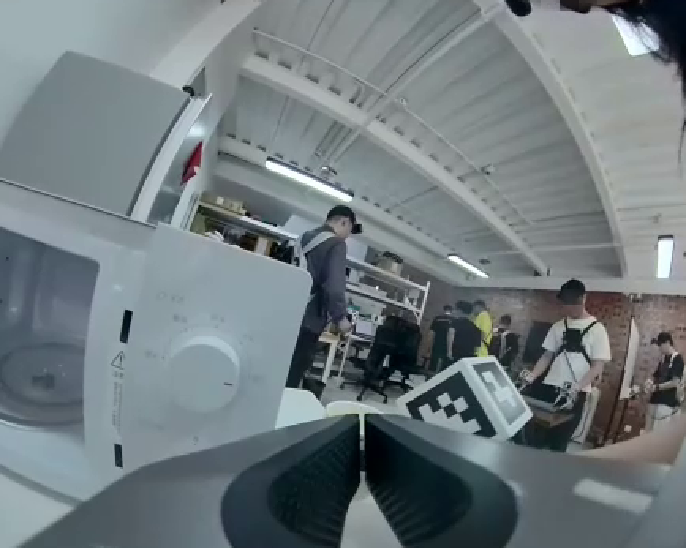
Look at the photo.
Tell me the distance between the camera and the dial at (203,371).
Answer:
From the lens, the dial at (203,371) is about 0.1 meters away.
Does the point at (184,364) appear deeper in the image than the point at (228,308)? True or false?
Answer:
False
The point at (498,231) and the point at (449,294): which is further from the camera?
Answer:
Of the point at (498,231) and the point at (449,294), the one farther from the camera is the point at (449,294).
Where along the depth axis is the point at (430,160), counting from the camera?
Answer:
As far as I can tell, the point at (430,160) is 2.4 meters from the camera.
Estimate the real-world distance between the point at (228,308) and the point at (498,231).
Answer:
The distance of the point at (228,308) from the point at (498,231) is about 3.5 meters.
What distance separates the point at (471,179) from the camera?
Answer:
Relative to the camera, the point at (471,179) sits at a depth of 2.5 meters.
How far away from the viewer does the point at (241,116) sit?
Answer:
The distance between the lens and the point at (241,116) is 2.5 meters.
Estimate the real-world distance between the dial at (203,371) and the point at (471,179).
Answer:
The segment joining the dial at (203,371) and the point at (471,179) has a length of 3.0 meters.
